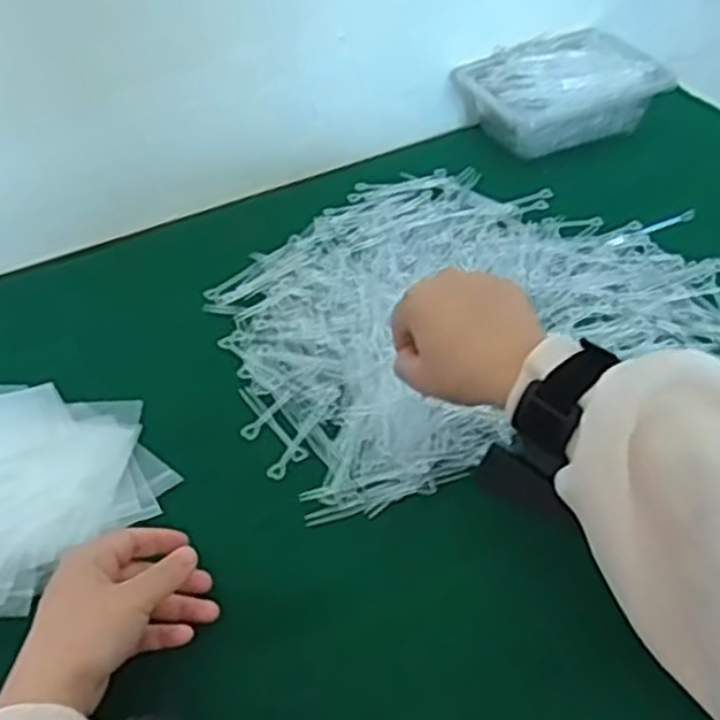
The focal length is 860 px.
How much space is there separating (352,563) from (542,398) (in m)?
0.163

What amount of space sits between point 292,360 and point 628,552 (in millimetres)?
309

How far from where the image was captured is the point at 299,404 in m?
0.616

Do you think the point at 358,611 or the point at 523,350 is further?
the point at 358,611

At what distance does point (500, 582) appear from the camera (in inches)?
20.35

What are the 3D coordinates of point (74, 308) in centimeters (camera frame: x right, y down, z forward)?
(-23.6, -4.1, 71.7)

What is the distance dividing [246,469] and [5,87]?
429mm

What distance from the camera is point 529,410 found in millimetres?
458

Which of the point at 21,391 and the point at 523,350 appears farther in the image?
the point at 21,391

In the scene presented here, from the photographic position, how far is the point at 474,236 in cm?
73.8

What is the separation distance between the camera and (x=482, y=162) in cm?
83.8

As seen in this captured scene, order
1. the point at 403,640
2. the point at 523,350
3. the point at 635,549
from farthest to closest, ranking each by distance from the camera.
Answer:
the point at 403,640 > the point at 523,350 > the point at 635,549

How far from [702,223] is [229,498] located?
46.9 cm

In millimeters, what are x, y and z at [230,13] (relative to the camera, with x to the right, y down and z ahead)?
(-113, -300, 789)

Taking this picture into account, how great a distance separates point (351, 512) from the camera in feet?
1.780

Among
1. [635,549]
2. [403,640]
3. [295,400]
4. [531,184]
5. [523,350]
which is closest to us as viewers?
[635,549]

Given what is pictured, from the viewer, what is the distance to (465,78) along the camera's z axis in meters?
0.855

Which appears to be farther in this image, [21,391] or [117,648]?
[21,391]

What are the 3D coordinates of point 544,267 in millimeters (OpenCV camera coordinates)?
(149, -73, 702)

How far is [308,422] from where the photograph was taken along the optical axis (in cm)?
60.3

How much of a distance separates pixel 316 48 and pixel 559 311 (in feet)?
1.130

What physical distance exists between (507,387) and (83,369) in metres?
0.347

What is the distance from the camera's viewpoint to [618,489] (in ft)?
1.373
